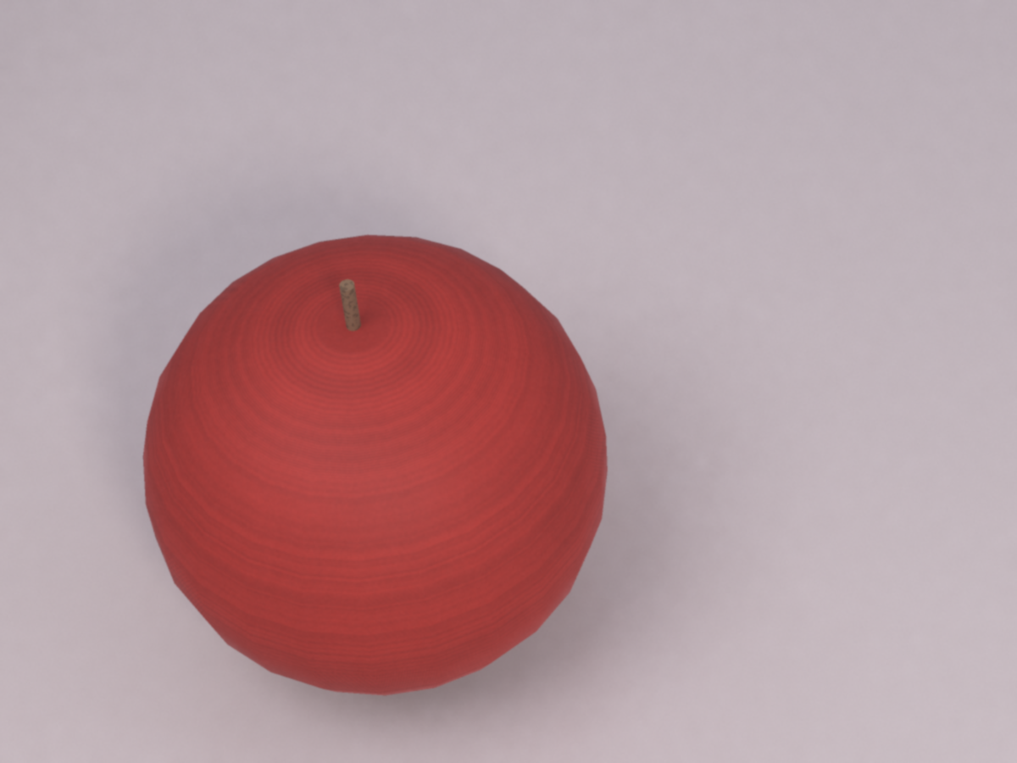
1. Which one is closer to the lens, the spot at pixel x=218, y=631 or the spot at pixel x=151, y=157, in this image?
The spot at pixel x=218, y=631
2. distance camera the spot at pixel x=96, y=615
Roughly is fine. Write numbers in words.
Forty-six centimetres
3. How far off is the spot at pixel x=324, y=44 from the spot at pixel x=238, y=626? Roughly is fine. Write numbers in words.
Nineteen centimetres
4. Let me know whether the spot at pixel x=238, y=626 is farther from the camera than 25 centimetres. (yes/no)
Yes
